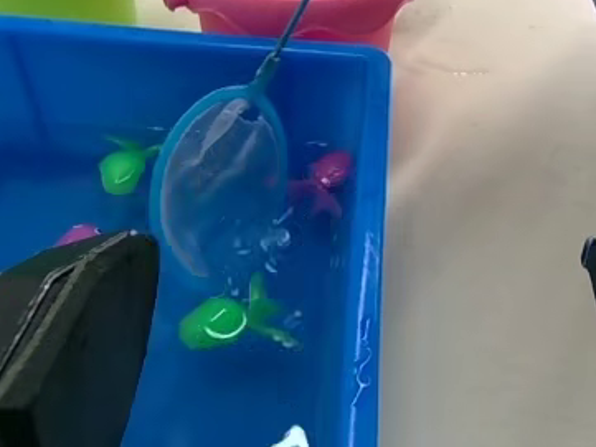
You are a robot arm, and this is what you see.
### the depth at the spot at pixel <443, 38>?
About 40 centimetres

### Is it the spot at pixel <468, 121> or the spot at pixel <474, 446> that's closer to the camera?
The spot at pixel <474, 446>

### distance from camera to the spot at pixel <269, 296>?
About 24 centimetres

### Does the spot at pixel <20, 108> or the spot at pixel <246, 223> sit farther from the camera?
The spot at pixel <20, 108>

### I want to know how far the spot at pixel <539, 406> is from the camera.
About 22 centimetres

